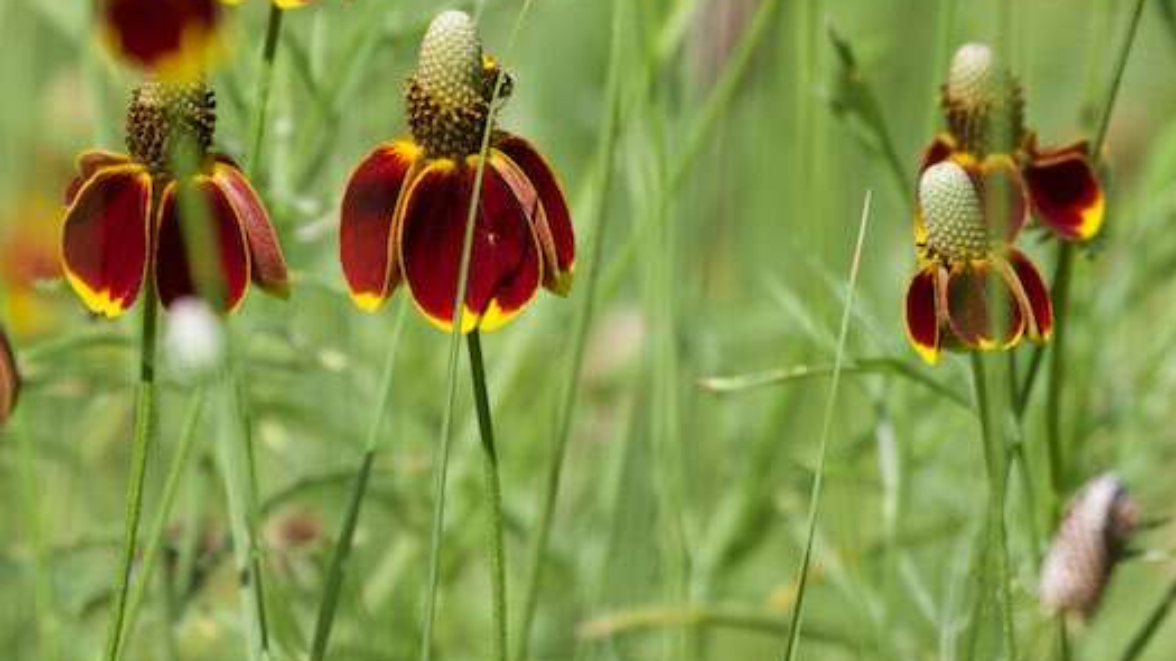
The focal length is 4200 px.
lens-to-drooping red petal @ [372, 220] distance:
55 cm.
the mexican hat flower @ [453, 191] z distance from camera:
55 cm.
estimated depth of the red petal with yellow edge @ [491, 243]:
55 cm.
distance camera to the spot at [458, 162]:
55 cm.
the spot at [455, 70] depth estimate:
54 cm.
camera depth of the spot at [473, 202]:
54 cm.
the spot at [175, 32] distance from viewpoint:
50 cm.
